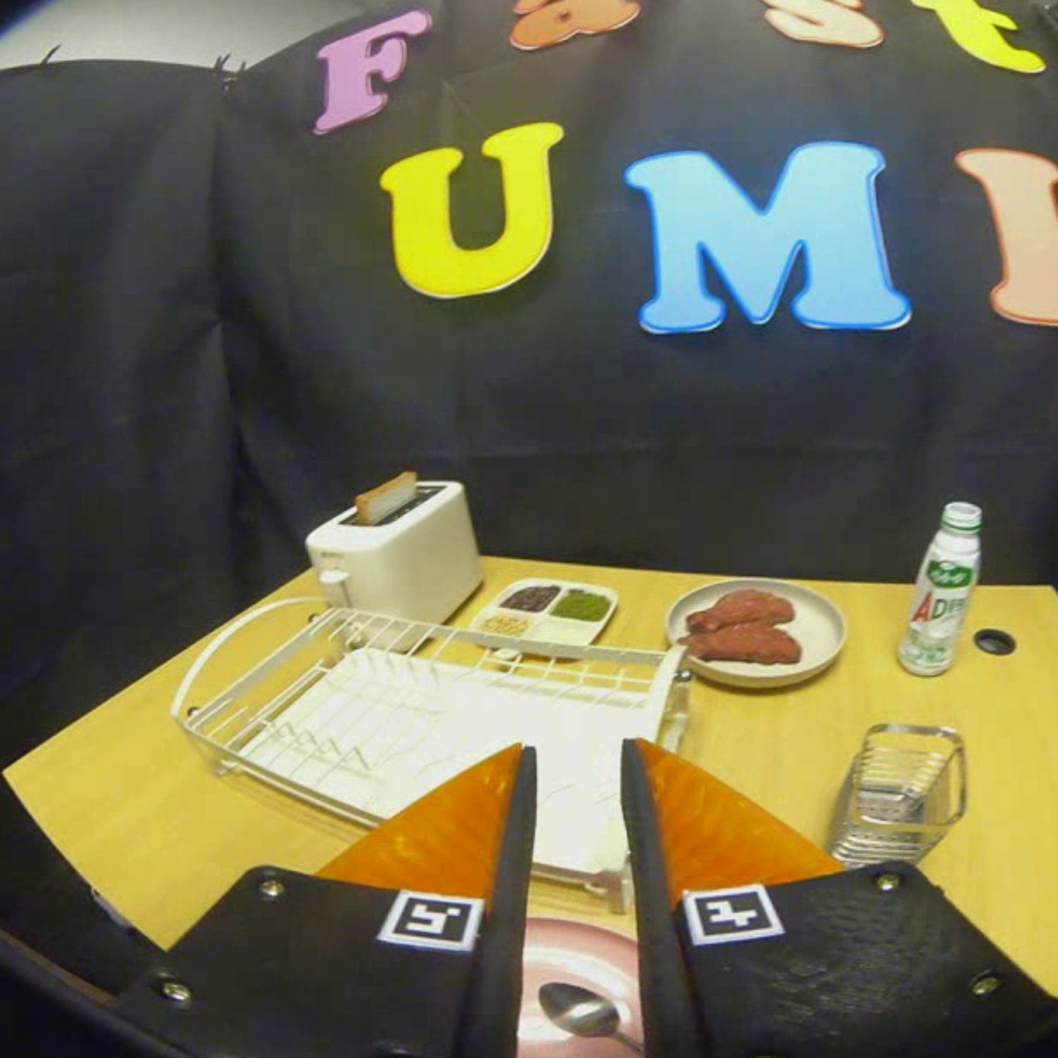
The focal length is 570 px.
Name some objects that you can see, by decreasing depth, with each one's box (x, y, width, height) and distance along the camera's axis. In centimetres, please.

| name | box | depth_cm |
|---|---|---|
| colorful letter | [381, 123, 182, 175] | 76.2 |
| white divided tray | [469, 578, 149, 68] | 68.9 |
| brown sausage | [686, 589, 109, 45] | 65.5 |
| white toaster | [306, 478, 177, 145] | 65.1 |
| white bowl | [665, 578, 183, 109] | 60.1 |
| brown sausage | [682, 623, 120, 42] | 57.7 |
| colorful letter | [625, 142, 286, 192] | 56.8 |
| white dish rack | [175, 608, 516, 303] | 51.0 |
| white bottle | [899, 502, 83, 173] | 44.9 |

